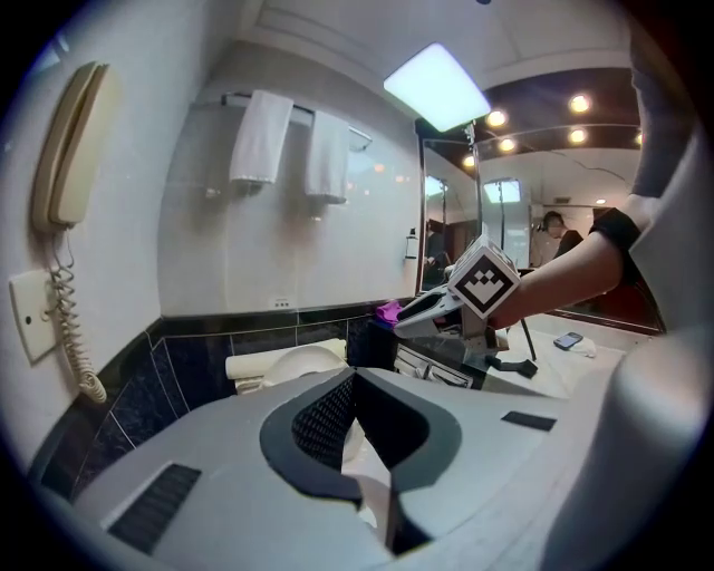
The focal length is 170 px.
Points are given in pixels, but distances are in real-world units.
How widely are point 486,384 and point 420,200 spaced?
978mm

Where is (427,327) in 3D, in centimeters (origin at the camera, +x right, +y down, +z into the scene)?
(11.2, 6.9, 24.2)

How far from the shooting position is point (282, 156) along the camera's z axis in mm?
490

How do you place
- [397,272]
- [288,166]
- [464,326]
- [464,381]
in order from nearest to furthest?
[464,326], [464,381], [288,166], [397,272]

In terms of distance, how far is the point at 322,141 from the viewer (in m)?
0.483

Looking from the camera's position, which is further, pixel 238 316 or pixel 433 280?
pixel 433 280

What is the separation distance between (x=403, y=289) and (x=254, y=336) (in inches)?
29.79

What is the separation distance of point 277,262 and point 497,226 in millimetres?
1517

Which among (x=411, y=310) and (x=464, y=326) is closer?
(x=464, y=326)

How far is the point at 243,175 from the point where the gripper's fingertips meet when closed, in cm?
52.6

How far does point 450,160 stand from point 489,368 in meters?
1.221

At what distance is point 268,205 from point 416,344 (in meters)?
0.720

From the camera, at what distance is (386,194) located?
77.9cm

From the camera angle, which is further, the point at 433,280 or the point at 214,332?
the point at 433,280

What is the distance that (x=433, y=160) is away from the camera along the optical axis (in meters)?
0.928

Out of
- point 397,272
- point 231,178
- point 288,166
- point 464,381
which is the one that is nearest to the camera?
point 231,178

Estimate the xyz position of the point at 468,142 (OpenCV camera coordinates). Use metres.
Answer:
(0.756, -0.939, 0.802)

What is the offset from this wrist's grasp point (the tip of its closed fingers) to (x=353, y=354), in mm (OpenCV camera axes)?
(-16, 296, 671)

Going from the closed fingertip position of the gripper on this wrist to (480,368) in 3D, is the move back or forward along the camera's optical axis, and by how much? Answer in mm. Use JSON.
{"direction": "forward", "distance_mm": 295}

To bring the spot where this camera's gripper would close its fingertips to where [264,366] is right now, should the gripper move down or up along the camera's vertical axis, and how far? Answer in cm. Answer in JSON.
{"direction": "down", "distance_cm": 21.9}

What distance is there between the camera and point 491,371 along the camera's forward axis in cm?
37.8

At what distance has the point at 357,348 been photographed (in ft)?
2.604

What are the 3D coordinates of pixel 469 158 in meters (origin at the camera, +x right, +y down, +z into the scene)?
(0.757, -0.820, 0.840)

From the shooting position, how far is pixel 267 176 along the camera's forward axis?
1.297 ft

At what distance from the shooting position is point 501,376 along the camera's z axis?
13.75 inches

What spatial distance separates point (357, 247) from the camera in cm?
71.9

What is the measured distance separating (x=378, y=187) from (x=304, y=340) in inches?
30.17
